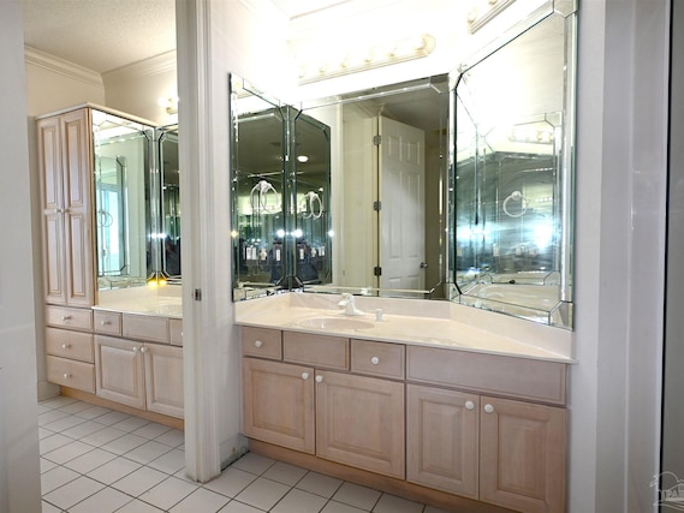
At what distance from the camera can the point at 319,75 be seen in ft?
7.86

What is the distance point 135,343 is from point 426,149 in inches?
91.3

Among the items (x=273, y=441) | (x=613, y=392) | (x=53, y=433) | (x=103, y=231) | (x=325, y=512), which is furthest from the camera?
(x=103, y=231)

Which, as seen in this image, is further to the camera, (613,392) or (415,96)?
(415,96)

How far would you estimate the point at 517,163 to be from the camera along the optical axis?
1.66 metres

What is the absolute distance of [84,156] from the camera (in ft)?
8.76

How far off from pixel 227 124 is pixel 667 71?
1.88m

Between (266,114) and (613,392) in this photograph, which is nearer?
(613,392)

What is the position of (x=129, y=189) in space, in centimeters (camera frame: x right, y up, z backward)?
(-182, 57, -300)

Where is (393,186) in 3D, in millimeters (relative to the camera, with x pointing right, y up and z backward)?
(318, 433, -2226)

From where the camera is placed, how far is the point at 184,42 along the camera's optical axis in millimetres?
1777

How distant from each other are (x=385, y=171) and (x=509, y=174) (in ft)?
2.51

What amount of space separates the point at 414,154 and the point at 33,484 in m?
2.17

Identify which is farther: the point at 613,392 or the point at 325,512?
the point at 325,512

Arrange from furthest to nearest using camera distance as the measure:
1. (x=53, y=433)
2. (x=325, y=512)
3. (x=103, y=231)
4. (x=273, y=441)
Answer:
(x=103, y=231) → (x=53, y=433) → (x=273, y=441) → (x=325, y=512)

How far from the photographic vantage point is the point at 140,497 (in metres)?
1.74

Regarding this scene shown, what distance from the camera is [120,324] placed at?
8.27 ft

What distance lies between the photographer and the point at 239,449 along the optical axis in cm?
209

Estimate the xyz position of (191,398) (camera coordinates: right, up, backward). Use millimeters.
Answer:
(-788, -742, -1849)

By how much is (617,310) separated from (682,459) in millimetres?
348

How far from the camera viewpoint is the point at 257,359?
79.3 inches

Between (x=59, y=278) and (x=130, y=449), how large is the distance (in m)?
1.53

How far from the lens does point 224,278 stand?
6.53 ft
